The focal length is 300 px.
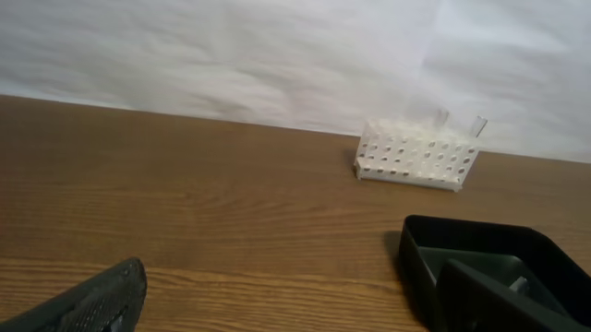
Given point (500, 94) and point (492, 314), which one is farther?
point (500, 94)

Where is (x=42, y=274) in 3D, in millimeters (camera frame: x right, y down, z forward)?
(-227, 99, 273)

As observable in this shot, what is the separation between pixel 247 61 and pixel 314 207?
321mm

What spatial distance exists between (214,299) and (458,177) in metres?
0.428

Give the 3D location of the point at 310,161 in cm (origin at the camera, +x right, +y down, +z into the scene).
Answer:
(3.8, -0.9, 52.7)

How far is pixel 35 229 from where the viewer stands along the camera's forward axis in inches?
12.46

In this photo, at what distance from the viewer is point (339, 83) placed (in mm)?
596

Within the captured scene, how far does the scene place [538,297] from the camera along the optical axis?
0.331 metres

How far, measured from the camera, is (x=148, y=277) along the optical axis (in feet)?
0.938

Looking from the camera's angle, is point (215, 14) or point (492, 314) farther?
point (215, 14)

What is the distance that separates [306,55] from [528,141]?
55.1 centimetres

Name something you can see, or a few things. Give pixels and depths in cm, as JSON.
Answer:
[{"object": "white backdrop", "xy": [231, 55], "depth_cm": 56.3}]

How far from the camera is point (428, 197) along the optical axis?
1.578ft

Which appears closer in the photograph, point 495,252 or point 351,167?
point 495,252

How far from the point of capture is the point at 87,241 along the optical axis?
31.2cm

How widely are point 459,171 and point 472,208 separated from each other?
6.3 cm

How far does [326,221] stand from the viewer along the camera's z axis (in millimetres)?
394

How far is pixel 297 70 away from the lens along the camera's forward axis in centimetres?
58.1
